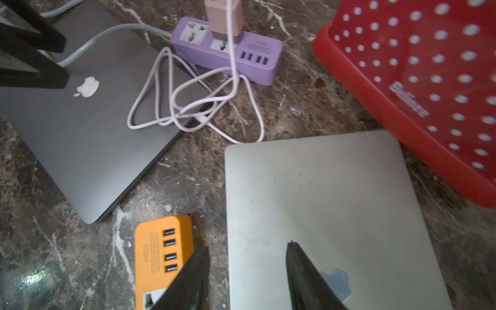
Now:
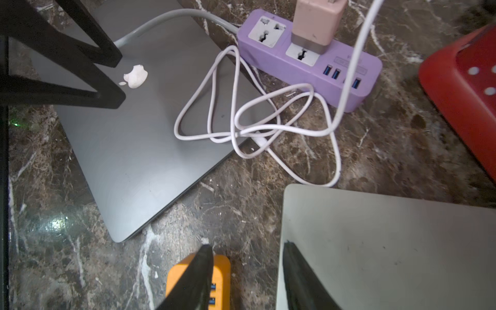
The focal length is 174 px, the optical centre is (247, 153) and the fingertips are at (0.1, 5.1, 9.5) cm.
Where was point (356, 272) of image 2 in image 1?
[282, 196]
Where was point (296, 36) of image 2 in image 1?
[215, 32]
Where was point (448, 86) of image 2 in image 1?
[329, 53]
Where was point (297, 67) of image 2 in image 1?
[221, 56]
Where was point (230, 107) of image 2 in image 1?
[168, 92]
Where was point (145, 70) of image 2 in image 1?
[96, 80]
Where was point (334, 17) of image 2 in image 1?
[232, 13]
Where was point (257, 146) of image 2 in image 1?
[199, 122]
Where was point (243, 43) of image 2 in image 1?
[177, 45]
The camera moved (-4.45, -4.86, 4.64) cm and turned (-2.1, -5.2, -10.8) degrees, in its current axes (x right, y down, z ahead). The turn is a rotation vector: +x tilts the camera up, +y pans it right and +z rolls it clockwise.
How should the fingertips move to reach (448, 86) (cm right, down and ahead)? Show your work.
In image 1: (329, 53)
Lens distortion: small
Corrected for the turn = (329, 53) rotated by (2.1, 5.2, 10.8) degrees = (371, 59)
Parallax in x = 371 - 448 = -77 px
Pixels from centre = 371 - 247 = 124 px
Depth = (focal length * move right - pixels from centre * move ahead) / parallax = (174 * (-4.45) - 124 * 4.64) / (-77) = (-774.3 - 575.36) / (-77) = -1349.66 / (-77) = 17.5 cm
Right of the camera: about 20.4 cm
Down from the camera: about -6.3 cm
From the fingertips = (right, down, depth) - fingertips = (20.4, -6.3, 17.5) - (0.1, 5.1, 9.5) = (20.3, -11.4, 8.0) cm
Is that point where the fingertips would close? no
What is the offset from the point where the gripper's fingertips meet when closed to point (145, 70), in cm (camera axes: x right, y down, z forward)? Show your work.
In image 1: (96, 80)
Lens distortion: small
Corrected for the turn = (96, 80) rotated by (2.1, 5.2, 10.8) degrees = (135, 53)
Parallax in y = 53 - 70 = -17 px
Pixels from centre = 53 - 153 = -100 px
Depth = (focal length * move down - pixels from centre * move ahead) / parallax = (174 * (-4.86) - (-100) * 4.64) / (-17) = (-845.64 - (-464)) / (-17) = -381.64 / (-17) = 22.4 cm
Right of the camera: about -13.1 cm
Down from the camera: about -10.0 cm
From the fingertips = (right, down, depth) - fingertips = (-13.1, -10.0, 22.4) - (0.1, 5.1, 9.5) = (-13.2, -15.1, 12.9) cm
Is that point where the fingertips would close? no
